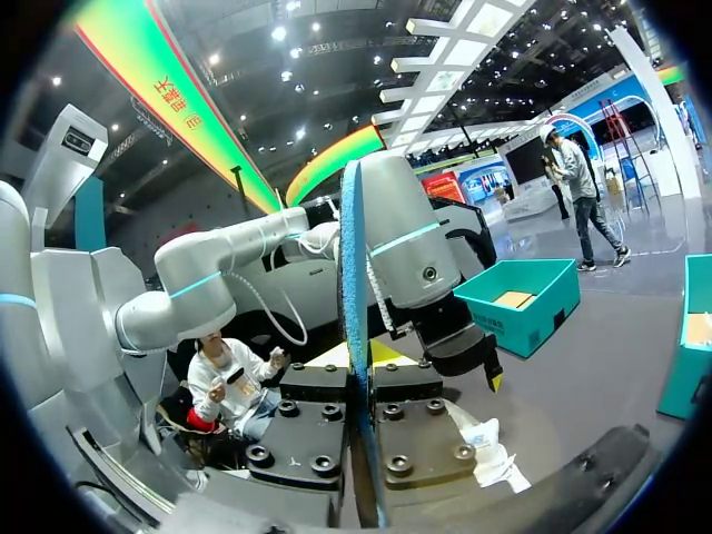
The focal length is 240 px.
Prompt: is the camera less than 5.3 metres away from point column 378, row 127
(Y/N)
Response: N.

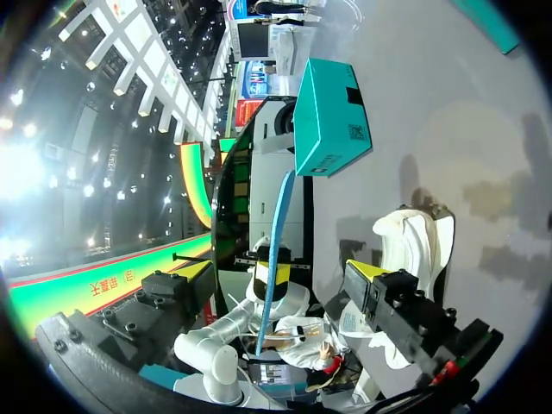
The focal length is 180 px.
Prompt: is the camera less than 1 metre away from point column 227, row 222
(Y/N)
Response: N.

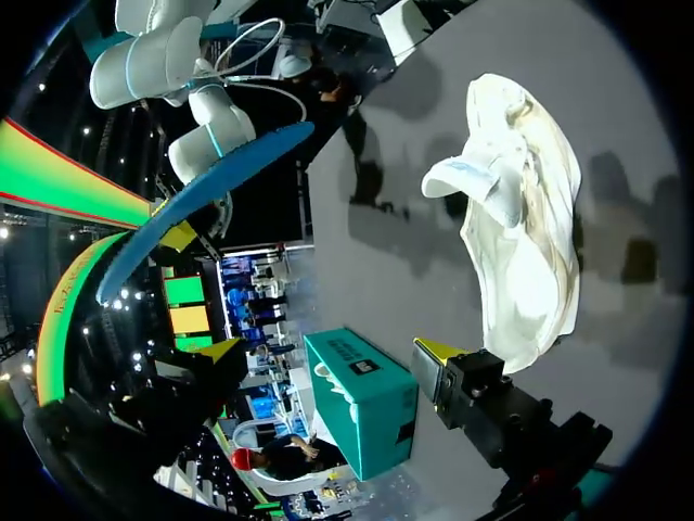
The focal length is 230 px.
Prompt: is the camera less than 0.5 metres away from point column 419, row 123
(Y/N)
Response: Y.

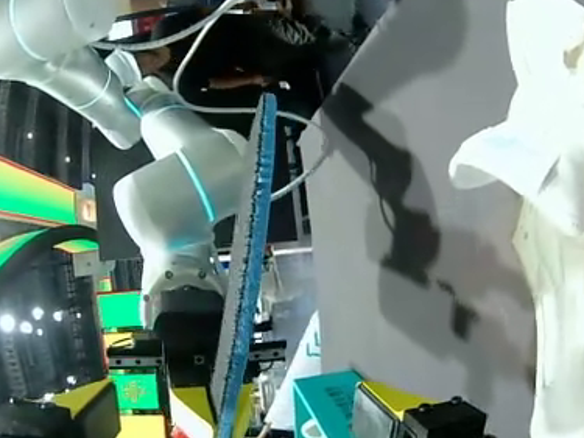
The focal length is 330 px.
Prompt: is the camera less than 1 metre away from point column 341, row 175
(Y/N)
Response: Y.

